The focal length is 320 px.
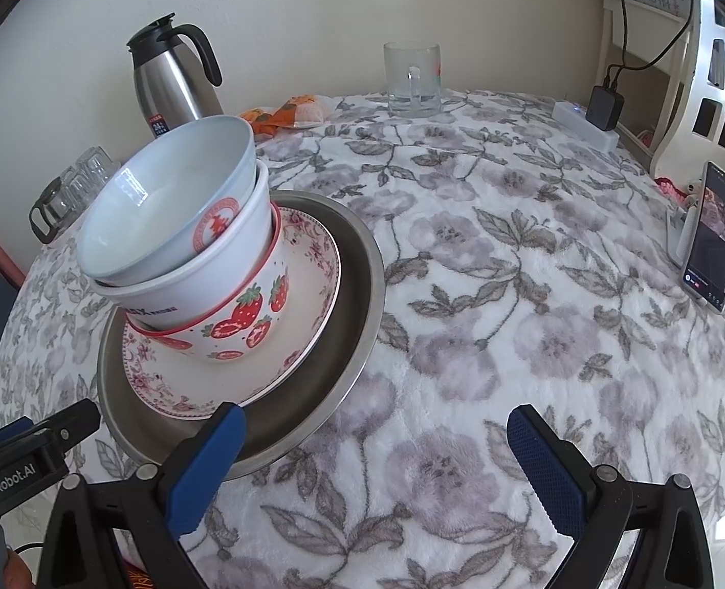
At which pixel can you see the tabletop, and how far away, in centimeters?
(521, 285), 23.3 centimeters

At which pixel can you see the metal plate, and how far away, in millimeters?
[352, 321], 177 millimeters

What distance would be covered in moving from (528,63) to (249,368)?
0.689m

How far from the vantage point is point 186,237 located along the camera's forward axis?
10.8cm

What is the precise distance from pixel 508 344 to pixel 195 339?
20.2 centimetres

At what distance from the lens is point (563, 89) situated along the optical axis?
1.498 ft

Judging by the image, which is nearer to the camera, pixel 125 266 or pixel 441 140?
pixel 125 266

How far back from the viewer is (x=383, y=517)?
6.18 inches

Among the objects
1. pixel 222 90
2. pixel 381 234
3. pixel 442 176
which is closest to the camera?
pixel 381 234

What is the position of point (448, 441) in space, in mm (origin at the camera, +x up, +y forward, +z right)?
(-92, 178, 54)

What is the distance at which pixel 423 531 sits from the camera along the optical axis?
14.8 centimetres

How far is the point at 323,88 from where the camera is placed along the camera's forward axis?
1.695 feet

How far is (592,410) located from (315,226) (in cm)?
24.4

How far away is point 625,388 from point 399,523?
0.192 metres

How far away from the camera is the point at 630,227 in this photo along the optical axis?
250 mm

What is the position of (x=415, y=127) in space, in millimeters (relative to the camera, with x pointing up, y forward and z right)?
(227, 380, 70)

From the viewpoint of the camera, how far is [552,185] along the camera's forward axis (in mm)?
295

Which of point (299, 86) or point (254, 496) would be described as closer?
point (254, 496)

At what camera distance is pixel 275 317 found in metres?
0.186
